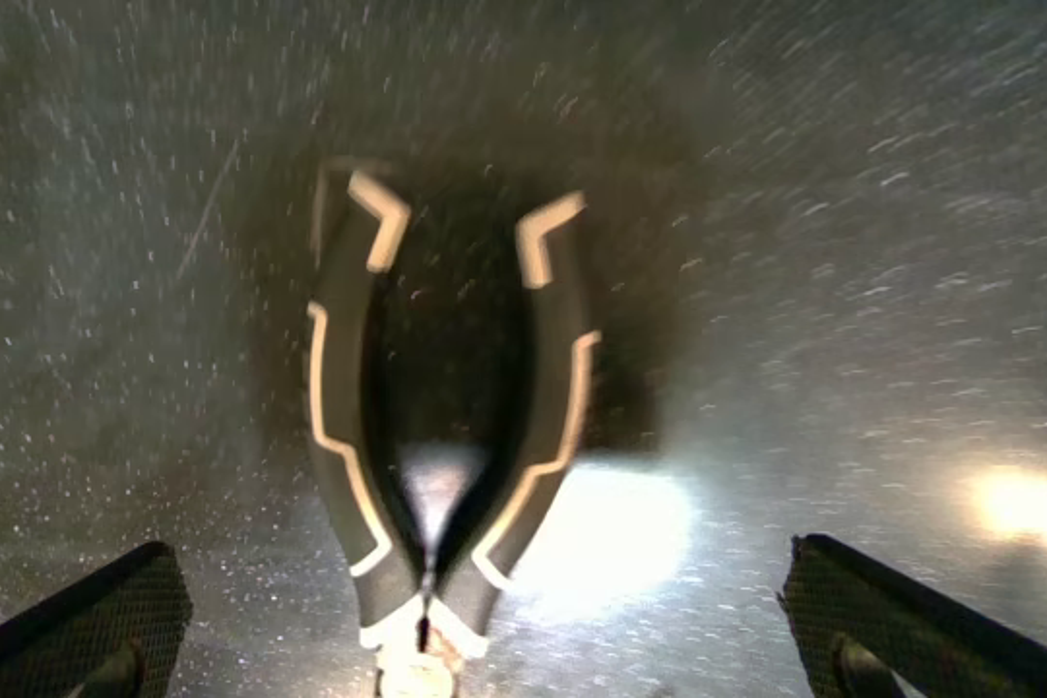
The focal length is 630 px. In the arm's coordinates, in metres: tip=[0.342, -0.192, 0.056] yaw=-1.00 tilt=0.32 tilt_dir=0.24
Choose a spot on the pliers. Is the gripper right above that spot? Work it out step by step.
Pliers: at (342, 388)
Where the gripper would land: (464, 471)
Offset right in the image ≈ -0.025 m
Offset up in the image ≈ 0.023 m
Image right, in the arm's axes = (cos(yaw), sin(yaw)) = (cos(-1.00), sin(-1.00)) = (0.540, -0.841)
Image up, in the arm's axes = (-sin(yaw), cos(yaw)) = (0.841, 0.540)
Move = offset right * image right + offset up * image up = -0.025 * (0.540, -0.841) + 0.023 * (0.841, 0.540) = (0.006, 0.033) m
Goal = tip + move = (0.342, -0.192) + (0.006, 0.033) = (0.348, -0.159) m
Distance to move = sqrt(0.006^2 + 0.033^2) = 0.034 m
Lined up (within 0.02 m)? 0.034 >= 0.02, so no
